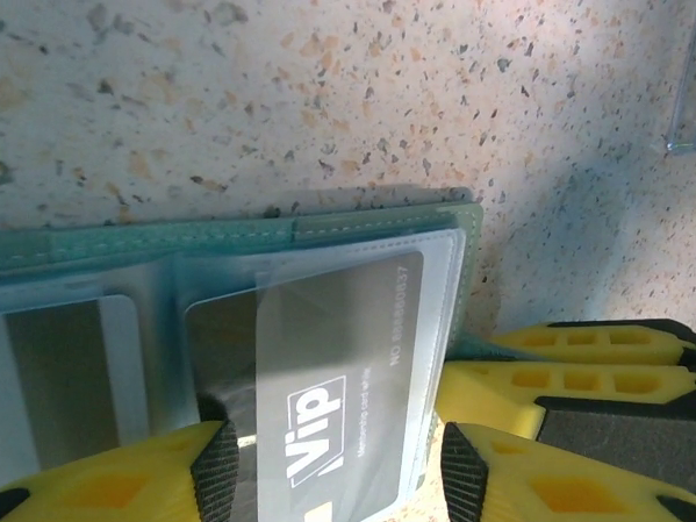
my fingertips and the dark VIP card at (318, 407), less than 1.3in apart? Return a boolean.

true

